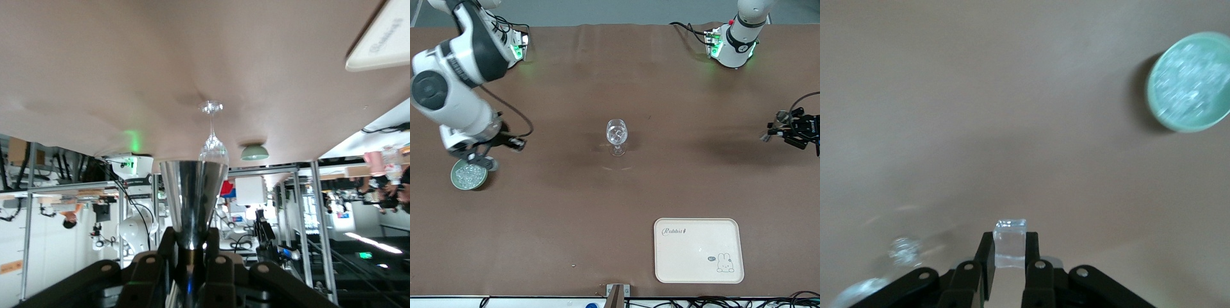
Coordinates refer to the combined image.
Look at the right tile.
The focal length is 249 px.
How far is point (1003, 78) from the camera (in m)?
0.415
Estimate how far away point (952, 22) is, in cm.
39.9
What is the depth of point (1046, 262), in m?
0.117
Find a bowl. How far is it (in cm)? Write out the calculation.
Pixel: (1191, 82)
Opposite edges: (1187, 36), (1187, 132)
Size in the image = 132 - 36 = 96 px
True size: about 13.9 cm
Depth = focal length * true size / size in the image = 249 * 13.9 / 96 = 36.1 cm
